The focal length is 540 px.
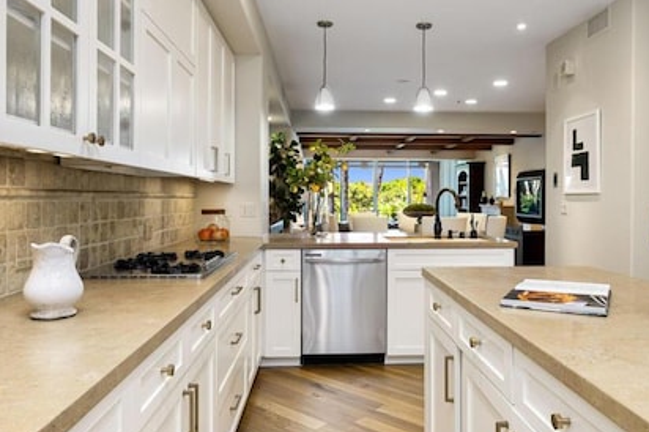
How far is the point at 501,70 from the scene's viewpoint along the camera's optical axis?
5862 millimetres

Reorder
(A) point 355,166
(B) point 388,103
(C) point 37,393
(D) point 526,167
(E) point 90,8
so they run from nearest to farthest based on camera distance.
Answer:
(C) point 37,393 → (E) point 90,8 → (B) point 388,103 → (D) point 526,167 → (A) point 355,166

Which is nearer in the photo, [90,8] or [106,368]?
[106,368]

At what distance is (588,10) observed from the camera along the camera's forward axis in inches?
157

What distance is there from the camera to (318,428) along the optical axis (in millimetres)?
2767

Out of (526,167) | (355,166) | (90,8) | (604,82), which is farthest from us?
(355,166)

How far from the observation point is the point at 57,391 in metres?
0.83

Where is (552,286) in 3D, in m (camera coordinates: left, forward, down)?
(-0.72, 1.68, 0.22)

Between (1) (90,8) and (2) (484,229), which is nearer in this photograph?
(1) (90,8)

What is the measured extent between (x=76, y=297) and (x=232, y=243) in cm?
224

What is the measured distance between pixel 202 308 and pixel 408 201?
12.2m

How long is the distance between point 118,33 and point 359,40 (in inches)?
134

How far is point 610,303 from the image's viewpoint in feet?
4.92

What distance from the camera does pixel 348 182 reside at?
1324 cm

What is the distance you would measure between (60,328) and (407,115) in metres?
7.71

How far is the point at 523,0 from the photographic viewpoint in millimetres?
3815

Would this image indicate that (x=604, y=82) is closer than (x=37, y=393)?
No

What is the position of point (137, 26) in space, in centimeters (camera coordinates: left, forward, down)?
(64, 186, -65)

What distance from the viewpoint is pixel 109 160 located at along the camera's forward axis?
1.61 meters

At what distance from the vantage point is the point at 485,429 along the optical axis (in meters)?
1.50

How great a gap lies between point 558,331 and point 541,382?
0.47 feet

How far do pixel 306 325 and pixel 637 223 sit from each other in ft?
7.84

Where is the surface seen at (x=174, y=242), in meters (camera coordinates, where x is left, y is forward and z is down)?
(0.98, 3.53, 0.17)
